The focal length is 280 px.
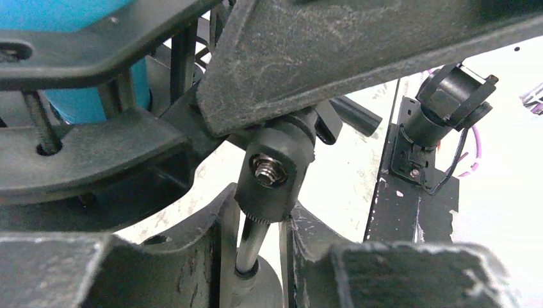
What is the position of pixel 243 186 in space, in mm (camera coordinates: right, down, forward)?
(-8, 9, 81)

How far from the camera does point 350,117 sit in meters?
0.465

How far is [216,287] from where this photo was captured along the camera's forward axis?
0.086 meters

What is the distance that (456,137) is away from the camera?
1.663 ft

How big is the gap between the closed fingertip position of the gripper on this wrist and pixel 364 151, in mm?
341

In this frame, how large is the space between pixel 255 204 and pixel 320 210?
307 millimetres

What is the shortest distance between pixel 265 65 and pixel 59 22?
1.85 inches

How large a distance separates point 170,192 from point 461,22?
0.084 metres

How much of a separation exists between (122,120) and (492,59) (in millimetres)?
827

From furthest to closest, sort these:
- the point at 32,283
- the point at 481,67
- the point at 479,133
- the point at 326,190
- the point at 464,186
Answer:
the point at 481,67
the point at 479,133
the point at 464,186
the point at 326,190
the point at 32,283

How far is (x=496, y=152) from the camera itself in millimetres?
497

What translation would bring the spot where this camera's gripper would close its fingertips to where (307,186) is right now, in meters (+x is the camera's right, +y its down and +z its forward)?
(0.057, 0.026, 0.244)

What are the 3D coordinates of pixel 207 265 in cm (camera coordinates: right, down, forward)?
(-1.7, 2.9, 7.3)

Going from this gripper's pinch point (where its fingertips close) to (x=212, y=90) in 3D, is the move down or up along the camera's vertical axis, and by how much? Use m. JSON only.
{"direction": "up", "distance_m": 0.033}

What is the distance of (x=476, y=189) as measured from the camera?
0.438m

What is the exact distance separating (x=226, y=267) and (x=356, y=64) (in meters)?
0.085

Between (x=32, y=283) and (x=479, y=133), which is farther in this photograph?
(x=479, y=133)

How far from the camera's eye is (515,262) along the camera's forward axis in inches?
14.70

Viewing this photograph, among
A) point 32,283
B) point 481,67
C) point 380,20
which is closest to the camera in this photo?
point 32,283

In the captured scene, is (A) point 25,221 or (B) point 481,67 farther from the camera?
(B) point 481,67

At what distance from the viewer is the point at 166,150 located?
0.064 m

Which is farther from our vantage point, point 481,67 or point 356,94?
point 481,67

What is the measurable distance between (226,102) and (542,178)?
635mm

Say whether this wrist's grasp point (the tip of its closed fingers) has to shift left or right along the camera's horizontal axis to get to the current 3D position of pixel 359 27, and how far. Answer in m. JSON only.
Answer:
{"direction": "right", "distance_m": 0.026}

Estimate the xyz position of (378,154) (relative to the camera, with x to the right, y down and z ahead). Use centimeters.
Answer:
(17.7, -0.1, 45.1)

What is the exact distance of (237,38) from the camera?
0.062m

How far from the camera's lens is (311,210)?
0.372 m
